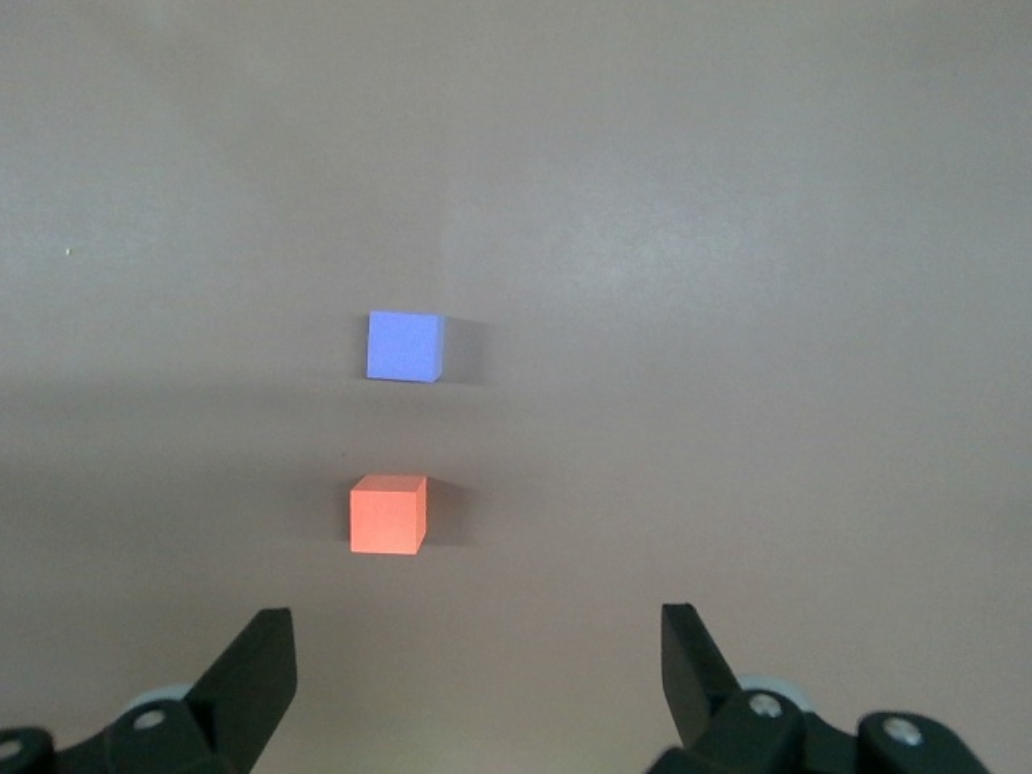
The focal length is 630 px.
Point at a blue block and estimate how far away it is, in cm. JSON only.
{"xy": [407, 342], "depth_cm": 55.7}
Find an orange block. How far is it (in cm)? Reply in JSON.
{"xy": [389, 503], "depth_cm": 58.1}
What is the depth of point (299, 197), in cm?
60.1
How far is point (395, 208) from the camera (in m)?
0.601
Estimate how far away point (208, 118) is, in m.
0.592
